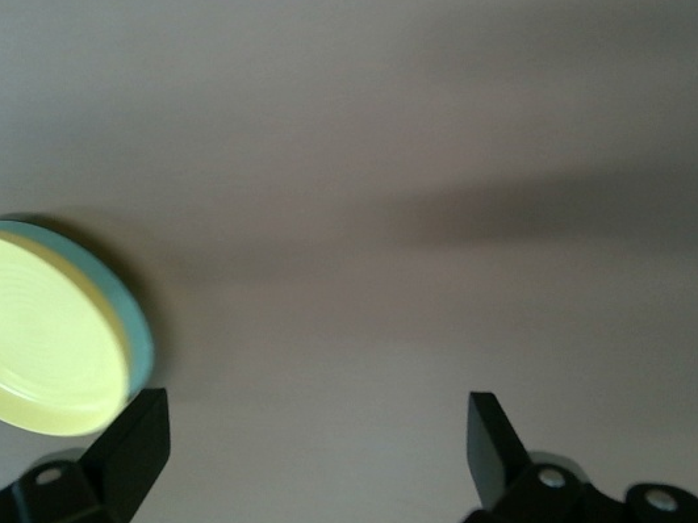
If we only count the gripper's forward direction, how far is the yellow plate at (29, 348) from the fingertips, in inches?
8.7 in.
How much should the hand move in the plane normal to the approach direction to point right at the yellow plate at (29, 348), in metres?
Left 0.240 m and down 0.066 m.
